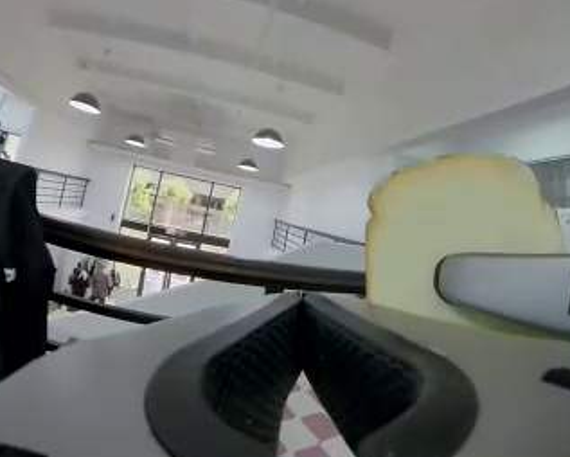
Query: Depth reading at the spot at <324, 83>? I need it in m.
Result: 3.87
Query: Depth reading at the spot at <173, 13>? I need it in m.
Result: 2.73
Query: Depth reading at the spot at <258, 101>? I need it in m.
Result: 4.65
